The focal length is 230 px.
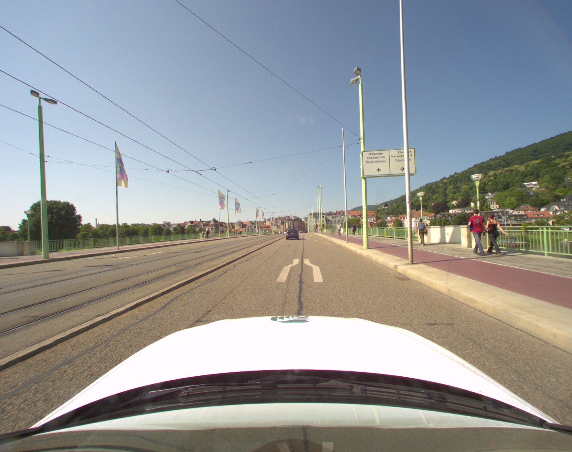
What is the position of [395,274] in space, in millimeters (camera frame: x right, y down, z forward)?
(3486, 1532, 7421)

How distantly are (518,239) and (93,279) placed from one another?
1531 centimetres

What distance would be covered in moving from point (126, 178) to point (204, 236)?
30.4 meters

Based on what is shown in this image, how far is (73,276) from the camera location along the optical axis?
8103 millimetres

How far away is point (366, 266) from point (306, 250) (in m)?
6.92

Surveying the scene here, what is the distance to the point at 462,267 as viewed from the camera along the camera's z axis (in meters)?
6.95

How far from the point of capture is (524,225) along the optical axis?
9104 mm

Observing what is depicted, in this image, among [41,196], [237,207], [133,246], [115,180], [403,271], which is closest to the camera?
[403,271]

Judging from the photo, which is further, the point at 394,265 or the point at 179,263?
the point at 179,263

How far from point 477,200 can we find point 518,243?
269cm

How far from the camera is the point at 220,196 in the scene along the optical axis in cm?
4818

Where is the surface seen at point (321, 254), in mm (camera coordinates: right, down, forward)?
(2069, 1626, 13521)

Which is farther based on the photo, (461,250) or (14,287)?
(461,250)

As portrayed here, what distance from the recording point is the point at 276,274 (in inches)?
311

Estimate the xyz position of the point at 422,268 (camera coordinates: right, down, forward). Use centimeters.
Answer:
(421, 130, 722)

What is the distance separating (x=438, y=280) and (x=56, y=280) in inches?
445

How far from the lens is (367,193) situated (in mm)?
14255

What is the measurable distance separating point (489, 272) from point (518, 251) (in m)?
5.05

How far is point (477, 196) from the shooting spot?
11081 mm

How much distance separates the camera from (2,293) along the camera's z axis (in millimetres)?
6071

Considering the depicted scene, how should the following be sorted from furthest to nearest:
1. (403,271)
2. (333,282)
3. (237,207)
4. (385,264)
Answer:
(237,207)
(385,264)
(403,271)
(333,282)

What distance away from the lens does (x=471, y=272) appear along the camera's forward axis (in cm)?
635
